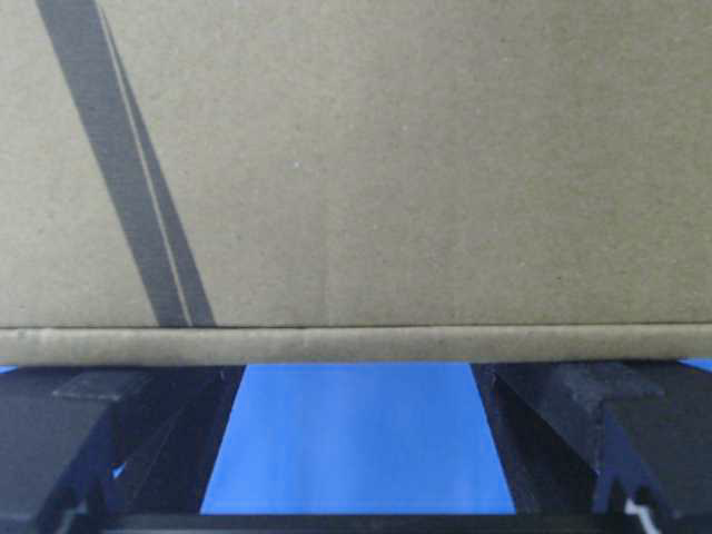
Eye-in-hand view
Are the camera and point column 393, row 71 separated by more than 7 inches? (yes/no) no
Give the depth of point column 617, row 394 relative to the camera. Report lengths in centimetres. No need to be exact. 9 centimetres
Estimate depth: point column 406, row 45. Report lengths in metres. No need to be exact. 0.08 metres
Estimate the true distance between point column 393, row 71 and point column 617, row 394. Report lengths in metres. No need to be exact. 0.05 metres
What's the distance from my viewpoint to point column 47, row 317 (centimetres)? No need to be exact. 10 centimetres
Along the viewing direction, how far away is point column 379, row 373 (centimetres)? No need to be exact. 39 centimetres
